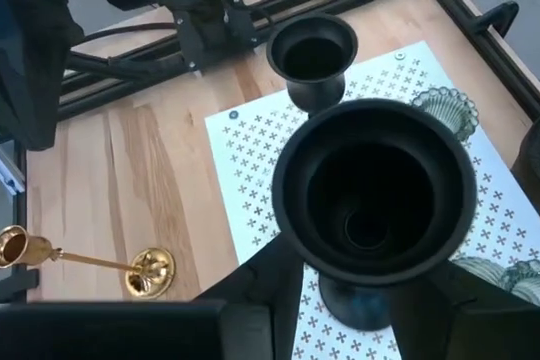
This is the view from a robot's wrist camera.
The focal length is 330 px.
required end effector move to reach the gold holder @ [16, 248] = Left 9.6 inches, down 3.2 inches and forward 4.8 inches
